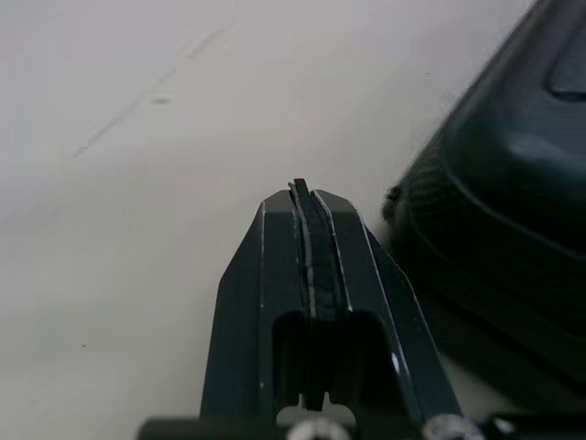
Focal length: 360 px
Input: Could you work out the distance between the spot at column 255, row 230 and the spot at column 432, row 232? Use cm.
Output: about 3.5 cm
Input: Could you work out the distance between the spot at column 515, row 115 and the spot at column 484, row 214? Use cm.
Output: about 2.3 cm
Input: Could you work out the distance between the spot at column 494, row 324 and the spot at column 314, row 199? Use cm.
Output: about 4.3 cm
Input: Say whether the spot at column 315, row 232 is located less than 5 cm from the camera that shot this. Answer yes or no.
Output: no
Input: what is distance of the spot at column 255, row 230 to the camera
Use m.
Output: about 0.068 m
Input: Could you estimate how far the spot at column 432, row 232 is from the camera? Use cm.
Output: about 7.2 cm
